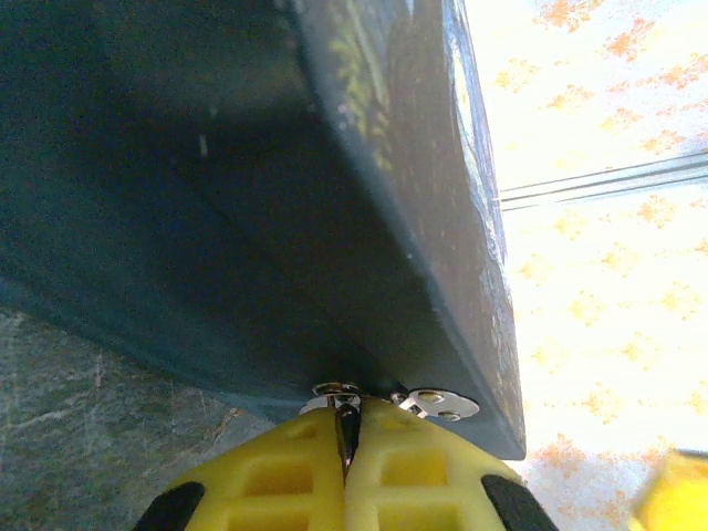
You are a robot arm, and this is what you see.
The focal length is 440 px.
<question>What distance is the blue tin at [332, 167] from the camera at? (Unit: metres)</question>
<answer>I'd say 0.04 metres.</answer>
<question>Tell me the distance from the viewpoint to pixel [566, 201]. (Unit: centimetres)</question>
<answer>About 73 centimetres from the camera.</answer>
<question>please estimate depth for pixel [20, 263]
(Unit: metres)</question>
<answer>Roughly 0.06 metres from the viewpoint.</answer>
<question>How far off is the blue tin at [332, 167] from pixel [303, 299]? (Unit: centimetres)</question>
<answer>Approximately 3 centimetres.</answer>
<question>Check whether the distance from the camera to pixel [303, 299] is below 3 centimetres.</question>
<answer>No.</answer>
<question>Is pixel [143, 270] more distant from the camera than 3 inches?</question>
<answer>No.</answer>
